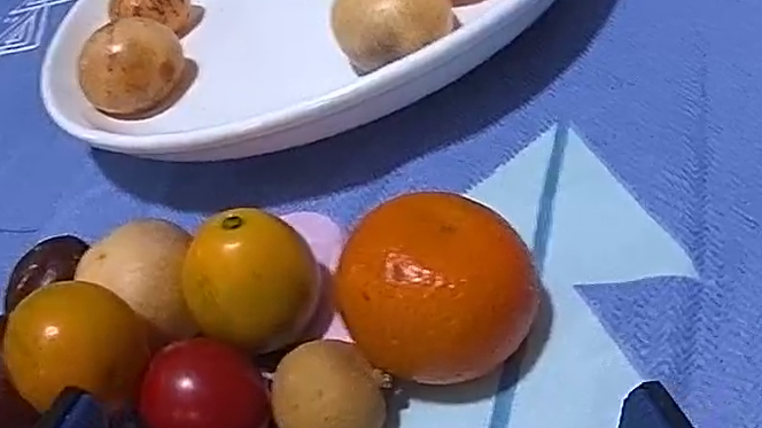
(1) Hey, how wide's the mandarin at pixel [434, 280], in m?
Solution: roughly 0.045 m
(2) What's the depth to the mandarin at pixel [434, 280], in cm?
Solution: roughly 14.6 cm
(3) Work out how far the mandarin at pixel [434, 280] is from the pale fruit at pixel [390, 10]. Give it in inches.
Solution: roughly 4.3 in
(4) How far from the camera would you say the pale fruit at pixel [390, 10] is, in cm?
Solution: roughly 22.3 cm
